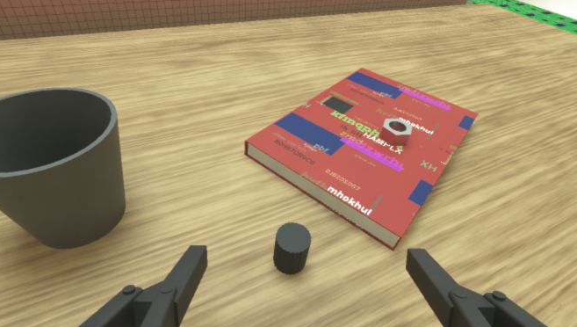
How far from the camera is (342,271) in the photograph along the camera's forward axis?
216 mm

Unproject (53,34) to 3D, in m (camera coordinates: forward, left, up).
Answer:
(0.487, 0.373, 0.204)

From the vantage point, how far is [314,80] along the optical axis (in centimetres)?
41.5

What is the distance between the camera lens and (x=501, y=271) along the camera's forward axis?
0.752 ft

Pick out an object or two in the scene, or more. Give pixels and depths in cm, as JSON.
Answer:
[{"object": "cap", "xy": [292, 248], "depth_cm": 19.5}, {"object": "nut", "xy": [393, 135], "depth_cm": 28.8}, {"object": "book", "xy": [354, 153], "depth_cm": 28.2}, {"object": "cup", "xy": [39, 138], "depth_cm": 21.1}]

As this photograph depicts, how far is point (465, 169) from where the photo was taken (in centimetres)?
30.9

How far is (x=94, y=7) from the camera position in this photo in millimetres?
489

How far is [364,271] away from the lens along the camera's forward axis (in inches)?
8.59

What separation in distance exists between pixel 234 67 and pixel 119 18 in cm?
25.5

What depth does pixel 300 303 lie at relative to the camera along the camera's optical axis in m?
0.198

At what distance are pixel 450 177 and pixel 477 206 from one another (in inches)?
1.40

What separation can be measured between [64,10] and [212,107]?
0.341 meters

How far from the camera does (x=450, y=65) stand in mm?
495

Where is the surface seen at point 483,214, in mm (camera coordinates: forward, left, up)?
(268, -164, -42)

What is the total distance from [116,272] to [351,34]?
0.515 m
